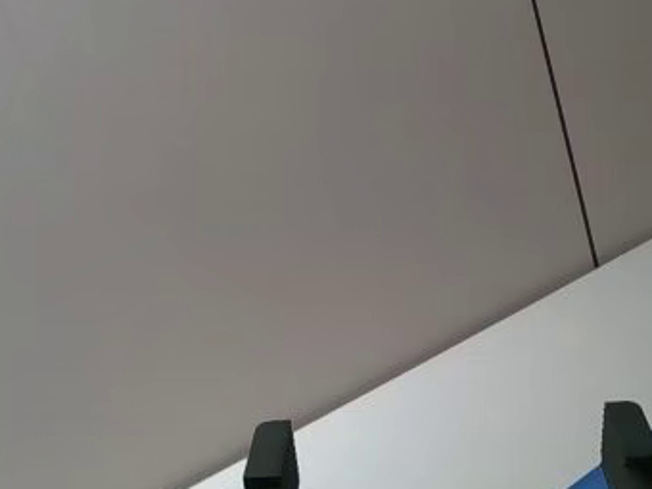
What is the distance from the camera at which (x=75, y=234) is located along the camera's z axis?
0.47 m

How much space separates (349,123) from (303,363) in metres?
0.17

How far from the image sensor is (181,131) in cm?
48.4

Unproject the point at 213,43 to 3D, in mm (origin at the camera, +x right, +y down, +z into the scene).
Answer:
(-71, -128, 481)

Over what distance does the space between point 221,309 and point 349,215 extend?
0.355 feet

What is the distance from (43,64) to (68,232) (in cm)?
10.0

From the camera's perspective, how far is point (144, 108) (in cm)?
47.5

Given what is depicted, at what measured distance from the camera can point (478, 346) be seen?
1.874 feet

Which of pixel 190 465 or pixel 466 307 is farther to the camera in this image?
pixel 466 307

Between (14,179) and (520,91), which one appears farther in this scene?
(520,91)

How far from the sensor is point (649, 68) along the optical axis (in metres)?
0.60

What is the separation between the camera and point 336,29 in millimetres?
506

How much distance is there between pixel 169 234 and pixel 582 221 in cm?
33.5

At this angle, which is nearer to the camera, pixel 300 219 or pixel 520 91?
pixel 300 219

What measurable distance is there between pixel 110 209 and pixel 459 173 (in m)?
0.25

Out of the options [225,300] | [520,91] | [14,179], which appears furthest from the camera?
[520,91]

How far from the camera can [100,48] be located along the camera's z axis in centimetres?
46.0

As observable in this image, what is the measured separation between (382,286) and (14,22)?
0.29 m

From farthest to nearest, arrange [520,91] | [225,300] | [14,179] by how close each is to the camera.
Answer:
[520,91] > [225,300] > [14,179]

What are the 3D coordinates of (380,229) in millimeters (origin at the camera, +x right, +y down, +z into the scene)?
(40, -11, 547)

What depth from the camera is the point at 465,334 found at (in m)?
0.60

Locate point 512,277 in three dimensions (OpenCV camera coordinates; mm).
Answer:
(151, 26, 601)

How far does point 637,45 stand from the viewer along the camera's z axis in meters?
0.59
